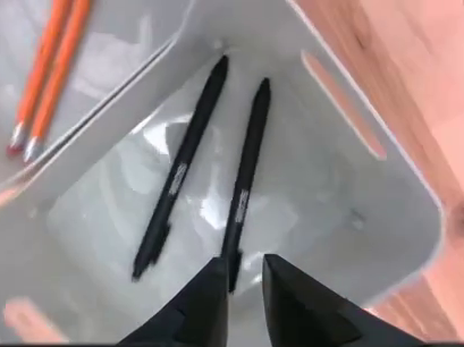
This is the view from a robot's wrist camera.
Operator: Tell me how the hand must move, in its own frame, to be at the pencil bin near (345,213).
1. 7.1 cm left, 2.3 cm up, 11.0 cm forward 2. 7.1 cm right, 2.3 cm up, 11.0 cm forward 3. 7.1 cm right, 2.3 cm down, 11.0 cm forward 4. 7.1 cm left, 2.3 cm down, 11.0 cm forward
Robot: 3
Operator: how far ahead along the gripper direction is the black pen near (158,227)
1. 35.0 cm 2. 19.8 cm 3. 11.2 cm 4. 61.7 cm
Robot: 3
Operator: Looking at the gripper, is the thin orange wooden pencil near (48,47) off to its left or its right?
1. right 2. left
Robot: 2
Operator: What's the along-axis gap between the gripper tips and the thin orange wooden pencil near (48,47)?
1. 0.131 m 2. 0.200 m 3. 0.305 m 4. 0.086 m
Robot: 1
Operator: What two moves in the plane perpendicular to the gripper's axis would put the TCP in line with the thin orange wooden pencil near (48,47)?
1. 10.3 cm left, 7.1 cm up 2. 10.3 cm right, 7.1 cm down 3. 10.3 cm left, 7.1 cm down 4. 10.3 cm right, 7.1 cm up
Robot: 1
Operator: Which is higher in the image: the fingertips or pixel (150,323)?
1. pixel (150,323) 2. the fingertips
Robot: 2
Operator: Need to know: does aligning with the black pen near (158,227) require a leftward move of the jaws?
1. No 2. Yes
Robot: 2
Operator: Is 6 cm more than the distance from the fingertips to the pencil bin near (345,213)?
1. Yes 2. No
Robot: 2
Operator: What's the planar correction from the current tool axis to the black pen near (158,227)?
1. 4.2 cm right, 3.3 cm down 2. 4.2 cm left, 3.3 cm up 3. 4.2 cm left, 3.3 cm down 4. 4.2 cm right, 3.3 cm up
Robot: 3
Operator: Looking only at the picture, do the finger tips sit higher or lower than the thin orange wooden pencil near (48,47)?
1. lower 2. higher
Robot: 1
